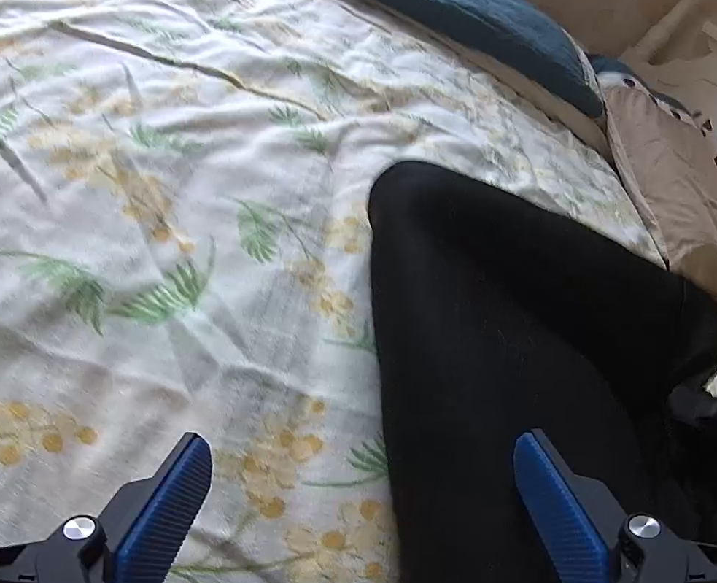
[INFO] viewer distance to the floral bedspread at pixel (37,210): 0.145 m
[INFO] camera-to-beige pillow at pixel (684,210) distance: 0.563 m
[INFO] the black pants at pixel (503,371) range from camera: 0.157 m
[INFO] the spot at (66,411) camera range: 0.115 m
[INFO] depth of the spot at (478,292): 0.179 m
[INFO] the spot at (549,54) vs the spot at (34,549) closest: the spot at (34,549)
